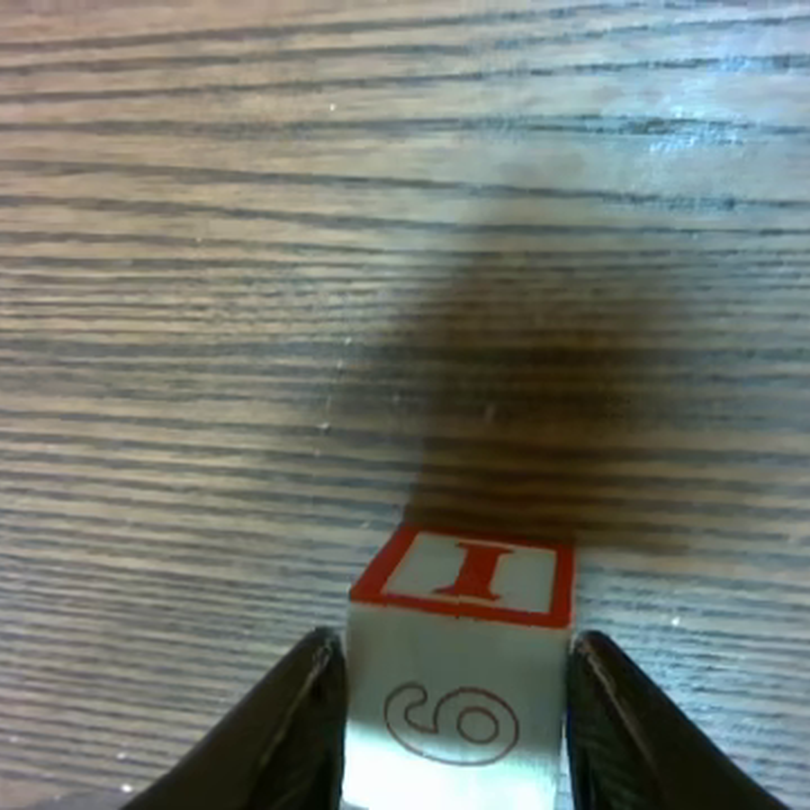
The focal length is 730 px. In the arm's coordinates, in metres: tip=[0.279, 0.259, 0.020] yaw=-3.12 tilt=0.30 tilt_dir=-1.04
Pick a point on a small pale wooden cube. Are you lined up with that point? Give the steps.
Small pale wooden cube: pixel (464, 570)
Spot straight below the gripper: (451, 670)
Error right in the image ~ 0.000 m
Error up in the image ~ 0.009 m
Image right, in the arm's axes = (cos(yaw), sin(yaw)) = (cos(-3.12), sin(-3.12)) = (-1.000, -0.022)
Image up, in the arm's axes = (-sin(yaw), cos(yaw)) = (0.022, -1.000)
Move = error right * image right + error up * image up = 0.000 * (-1.000, -0.022) + 0.009 * (0.022, -1.000) = (0.000, -0.009) m
Target = tip + move = (0.279, 0.259) + (0.000, -0.009) = (0.279, 0.250) m
Length of the move = sqrt(0.000**2 + (-0.009)**2) = 0.009 m
Lined up (within 0.02 m)? 0.009 < 0.02, so yes
